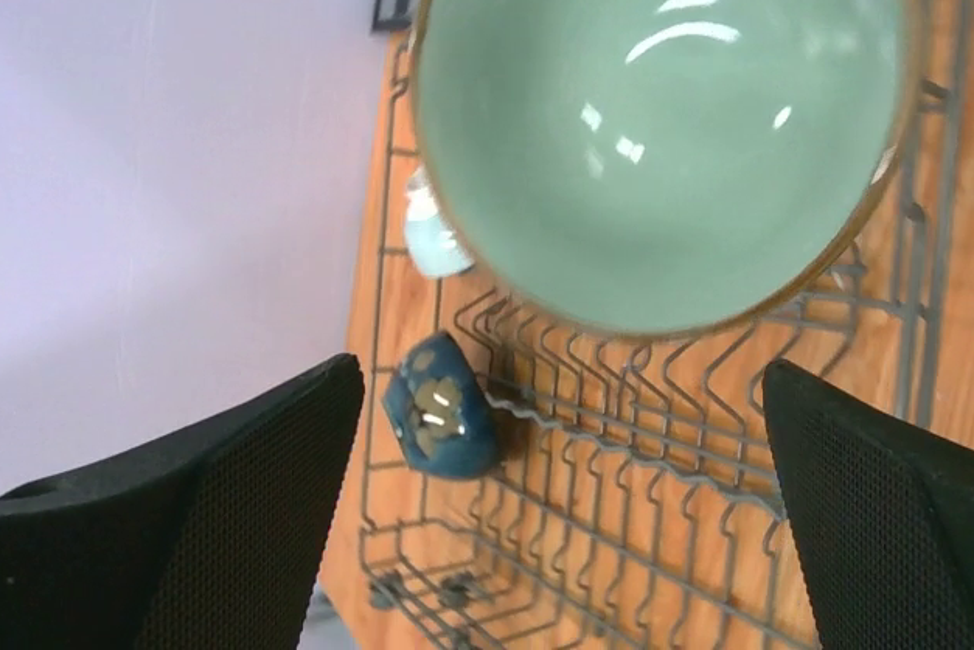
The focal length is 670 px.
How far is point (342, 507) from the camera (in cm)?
81.6
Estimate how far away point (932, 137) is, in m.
0.317
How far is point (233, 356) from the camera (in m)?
0.760
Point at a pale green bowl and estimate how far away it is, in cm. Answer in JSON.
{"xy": [668, 78], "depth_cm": 17.8}
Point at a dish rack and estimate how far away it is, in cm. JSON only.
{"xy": [612, 545], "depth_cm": 46.3}
